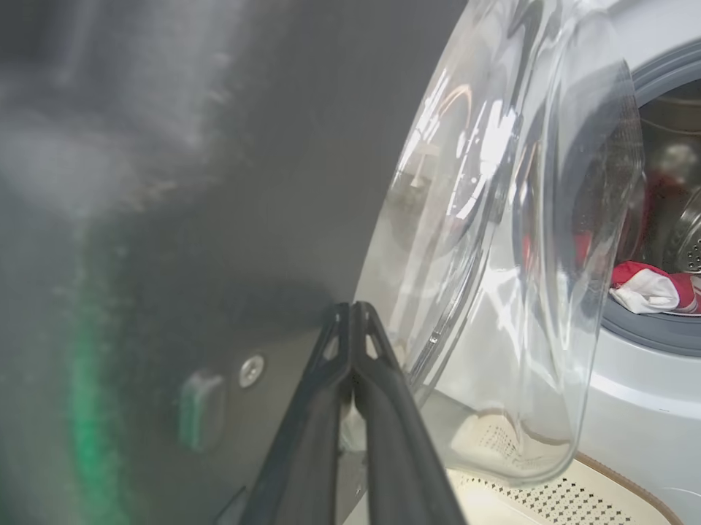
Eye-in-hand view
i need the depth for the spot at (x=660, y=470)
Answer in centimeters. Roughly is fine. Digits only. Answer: 45
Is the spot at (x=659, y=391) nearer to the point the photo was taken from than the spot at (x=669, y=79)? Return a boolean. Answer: False
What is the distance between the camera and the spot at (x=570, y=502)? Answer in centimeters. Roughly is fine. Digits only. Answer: 49
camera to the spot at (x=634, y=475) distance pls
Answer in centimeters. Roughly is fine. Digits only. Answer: 48
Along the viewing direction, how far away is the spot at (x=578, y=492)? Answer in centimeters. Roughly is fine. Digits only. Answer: 48
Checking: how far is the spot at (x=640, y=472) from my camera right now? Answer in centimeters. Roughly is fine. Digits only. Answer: 47
